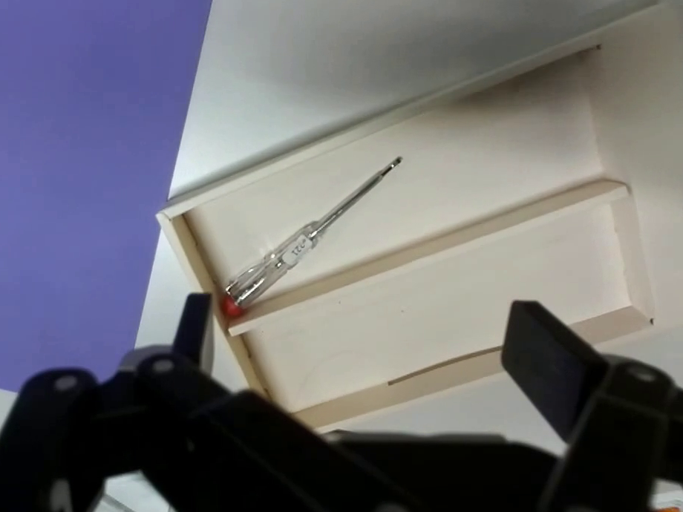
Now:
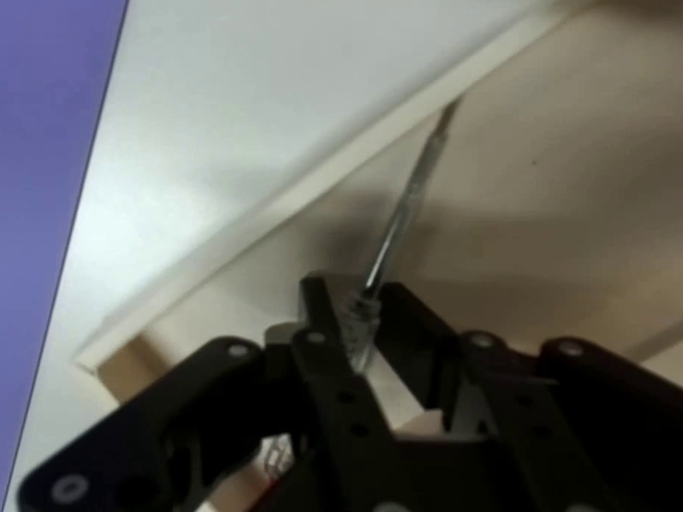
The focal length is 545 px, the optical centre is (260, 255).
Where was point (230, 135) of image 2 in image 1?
[232, 160]
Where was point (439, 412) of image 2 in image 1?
on the gripper
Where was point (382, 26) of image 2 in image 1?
[302, 105]
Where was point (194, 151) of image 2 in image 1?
[214, 169]
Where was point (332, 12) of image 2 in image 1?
[277, 100]
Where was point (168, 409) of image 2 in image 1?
on the gripper
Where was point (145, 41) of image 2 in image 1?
[188, 118]
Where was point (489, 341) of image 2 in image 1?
on the gripper
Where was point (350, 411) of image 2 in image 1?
on the gripper
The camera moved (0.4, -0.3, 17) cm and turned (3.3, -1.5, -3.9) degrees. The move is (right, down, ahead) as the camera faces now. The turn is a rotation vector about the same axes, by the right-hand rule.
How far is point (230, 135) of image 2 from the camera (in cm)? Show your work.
In image 1: (232, 160)
Lens distortion: small
With the camera's turn undone = (232, 160) rotated by (-3.3, 1.5, 3.9) degrees = (252, 191)
Shift in y = 191 − 135 = 56 px
Pixels from centre = 191 − 255 = -64 px
Depth = (focal length × move down − pixels from centre × move ahead) ÷ shift = (545 × (-0.3) − (-64) × 17) ÷ 56 = (-163.5 − (-1088)) ÷ 56 = 924.5 ÷ 56 = 16.5 cm
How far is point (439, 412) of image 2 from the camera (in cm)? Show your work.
In image 1: it moves with the camera, so can't triangulate
Depth ≈ 12.9 cm
